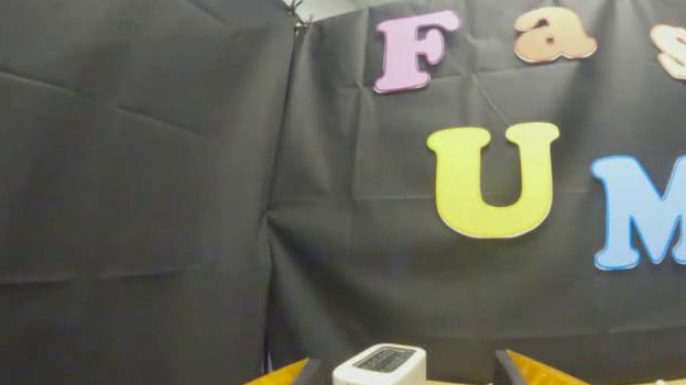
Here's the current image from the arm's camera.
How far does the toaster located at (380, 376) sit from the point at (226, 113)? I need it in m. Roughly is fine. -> about 0.87 metres
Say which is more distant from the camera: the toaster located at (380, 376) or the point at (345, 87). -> the point at (345, 87)
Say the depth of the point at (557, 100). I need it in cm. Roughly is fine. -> about 79 centimetres
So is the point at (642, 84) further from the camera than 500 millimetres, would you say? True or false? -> true
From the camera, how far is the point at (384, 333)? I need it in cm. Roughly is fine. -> about 90 centimetres
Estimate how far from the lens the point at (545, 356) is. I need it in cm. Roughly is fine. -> about 67 centimetres
